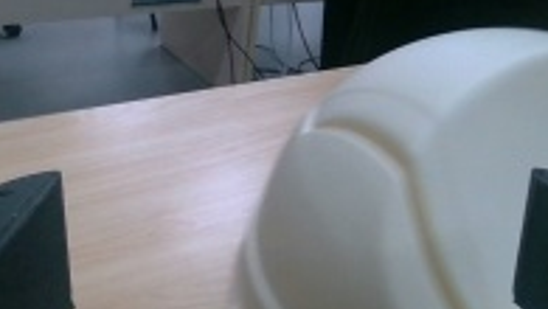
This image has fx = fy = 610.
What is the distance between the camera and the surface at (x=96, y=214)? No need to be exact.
39 cm.
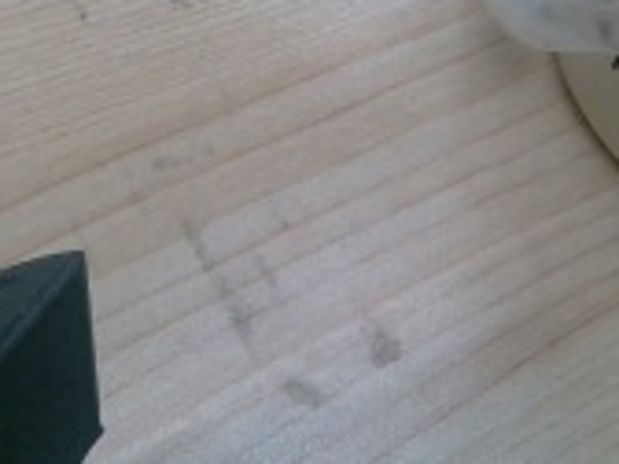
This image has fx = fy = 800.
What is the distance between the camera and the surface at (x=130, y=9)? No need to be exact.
18 cm.
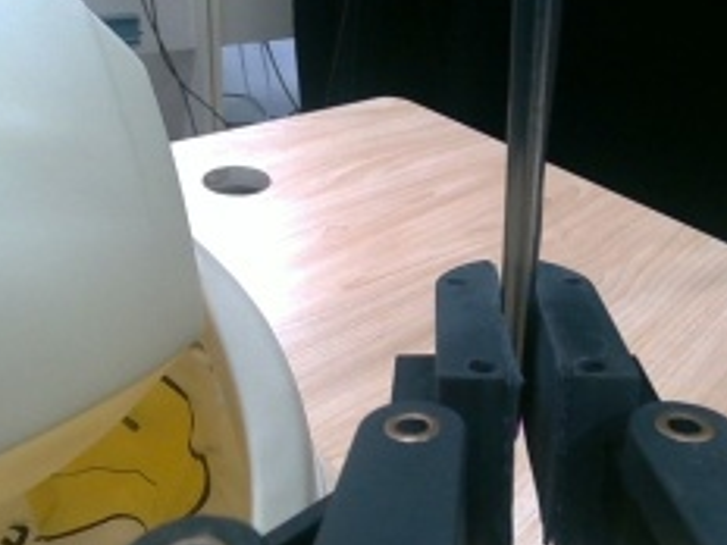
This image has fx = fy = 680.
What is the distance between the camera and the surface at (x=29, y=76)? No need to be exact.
8 cm.
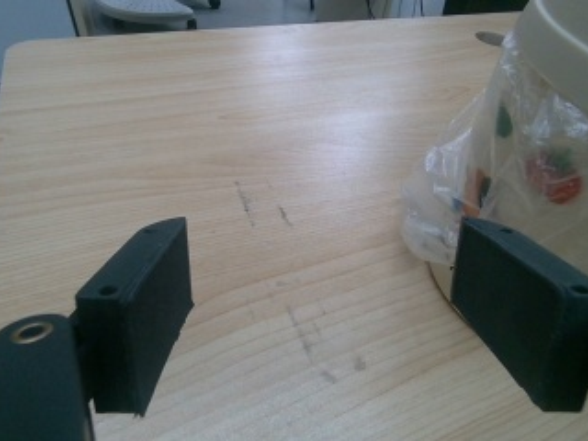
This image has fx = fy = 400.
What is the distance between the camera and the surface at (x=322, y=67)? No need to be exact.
40 cm.
